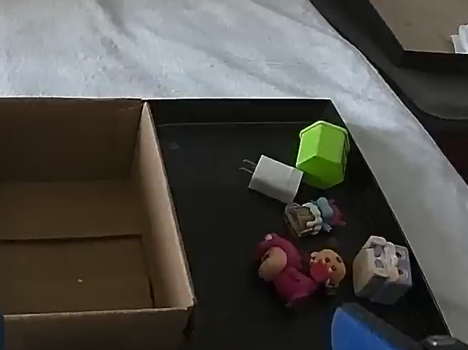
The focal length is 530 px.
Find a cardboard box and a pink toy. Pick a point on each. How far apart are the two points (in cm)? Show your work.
Cardboard box: at (63, 233), depth ≈ 41.0 cm
Pink toy: at (281, 262), depth ≈ 39.8 cm
Gap across the image ≈ 17.1 cm
Depth gap = 41.0 − 39.8 = 1.2 cm
Total distance = √(gap across the image² + depth gap²) = √(17.1² + 1.2²) = 17.1 cm
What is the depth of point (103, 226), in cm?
42.1
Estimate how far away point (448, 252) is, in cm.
45.7
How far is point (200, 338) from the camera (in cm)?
37.3
